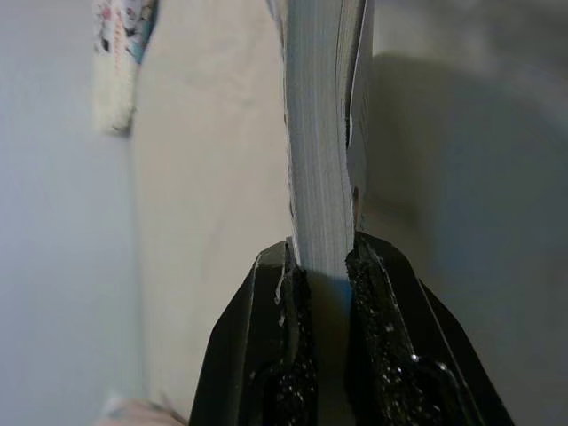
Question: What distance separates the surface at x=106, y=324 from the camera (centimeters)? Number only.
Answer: 85.5

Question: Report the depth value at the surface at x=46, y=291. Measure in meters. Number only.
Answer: 0.824

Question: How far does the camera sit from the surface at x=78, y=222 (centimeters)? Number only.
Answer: 88.9

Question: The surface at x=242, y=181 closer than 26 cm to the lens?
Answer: no

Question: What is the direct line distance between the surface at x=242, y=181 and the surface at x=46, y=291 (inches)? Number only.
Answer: 28.7

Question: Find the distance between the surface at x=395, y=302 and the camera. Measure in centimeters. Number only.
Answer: 6.7

